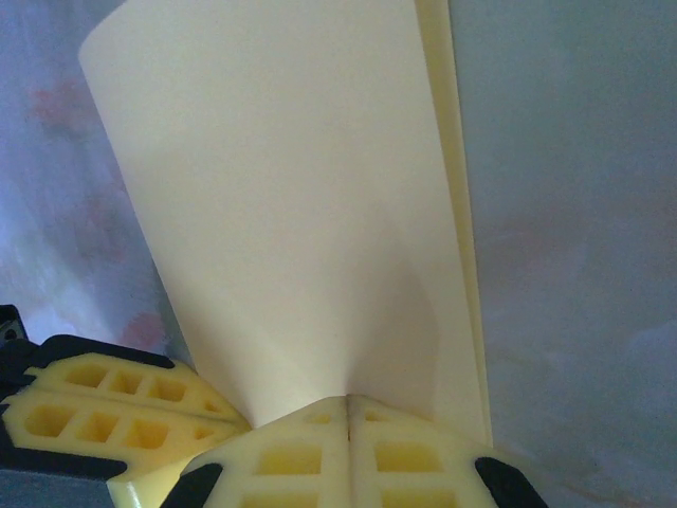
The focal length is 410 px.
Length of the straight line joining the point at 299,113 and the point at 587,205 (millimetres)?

51 millimetres

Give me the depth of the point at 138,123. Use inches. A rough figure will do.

4 inches

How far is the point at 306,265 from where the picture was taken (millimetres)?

89 millimetres

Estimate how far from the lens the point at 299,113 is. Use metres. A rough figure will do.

0.08 metres

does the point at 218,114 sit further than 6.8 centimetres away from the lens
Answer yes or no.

Yes

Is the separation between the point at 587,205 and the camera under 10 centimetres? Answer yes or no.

Yes

